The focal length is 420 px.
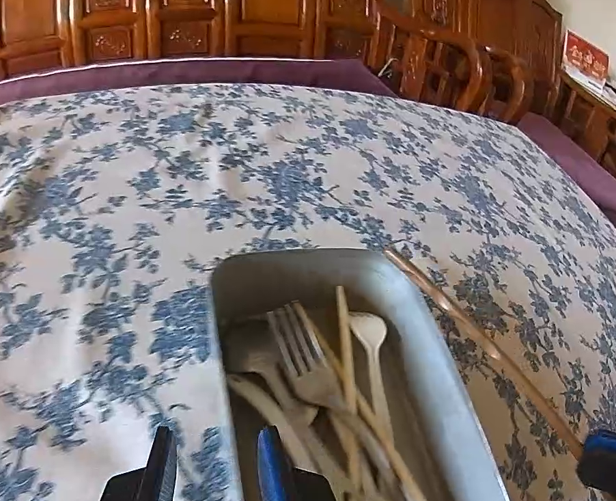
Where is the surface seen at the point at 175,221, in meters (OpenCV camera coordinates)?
(-0.107, -0.026, 0.334)

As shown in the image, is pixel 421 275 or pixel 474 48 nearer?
pixel 421 275

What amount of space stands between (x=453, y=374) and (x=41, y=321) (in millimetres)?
258

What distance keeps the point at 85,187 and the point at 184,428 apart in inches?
10.46

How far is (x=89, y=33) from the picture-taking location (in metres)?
1.000

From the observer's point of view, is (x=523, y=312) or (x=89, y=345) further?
(x=523, y=312)

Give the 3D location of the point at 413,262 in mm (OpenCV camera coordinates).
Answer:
(91, 7, 355)

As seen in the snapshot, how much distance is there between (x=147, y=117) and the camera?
489mm

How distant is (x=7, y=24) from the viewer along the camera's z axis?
2.932 feet

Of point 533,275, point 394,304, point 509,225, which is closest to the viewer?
point 394,304

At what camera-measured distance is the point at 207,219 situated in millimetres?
340

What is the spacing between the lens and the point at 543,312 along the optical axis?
0.350 meters

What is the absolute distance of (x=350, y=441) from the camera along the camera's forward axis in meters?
0.204

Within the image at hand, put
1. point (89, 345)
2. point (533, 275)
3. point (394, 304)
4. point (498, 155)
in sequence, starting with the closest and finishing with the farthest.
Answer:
point (89, 345) < point (394, 304) < point (533, 275) < point (498, 155)

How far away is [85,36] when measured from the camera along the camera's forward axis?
3.282 feet

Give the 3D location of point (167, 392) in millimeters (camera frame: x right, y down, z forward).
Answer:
(-79, 80, 218)

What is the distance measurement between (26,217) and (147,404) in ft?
0.751

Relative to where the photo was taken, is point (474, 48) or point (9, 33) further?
point (9, 33)

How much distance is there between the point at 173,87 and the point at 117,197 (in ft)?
1.004

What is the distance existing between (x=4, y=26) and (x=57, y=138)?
92.7cm

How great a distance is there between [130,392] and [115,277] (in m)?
0.098

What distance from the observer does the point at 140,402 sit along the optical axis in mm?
209

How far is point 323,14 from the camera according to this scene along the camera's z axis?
1.160 metres
